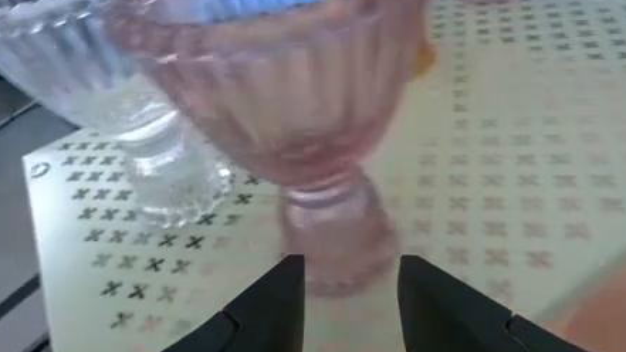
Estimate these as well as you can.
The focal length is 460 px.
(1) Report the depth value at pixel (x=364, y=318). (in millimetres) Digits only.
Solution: 127
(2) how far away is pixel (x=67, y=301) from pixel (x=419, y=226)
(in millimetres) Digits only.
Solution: 123
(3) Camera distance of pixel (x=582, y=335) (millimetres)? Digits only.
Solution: 246
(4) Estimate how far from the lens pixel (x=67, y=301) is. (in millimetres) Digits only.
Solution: 155
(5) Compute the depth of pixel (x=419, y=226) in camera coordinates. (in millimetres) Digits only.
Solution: 150
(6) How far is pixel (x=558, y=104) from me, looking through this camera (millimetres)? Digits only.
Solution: 183
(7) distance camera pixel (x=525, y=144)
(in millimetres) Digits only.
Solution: 169
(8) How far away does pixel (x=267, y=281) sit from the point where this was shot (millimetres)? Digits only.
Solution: 87
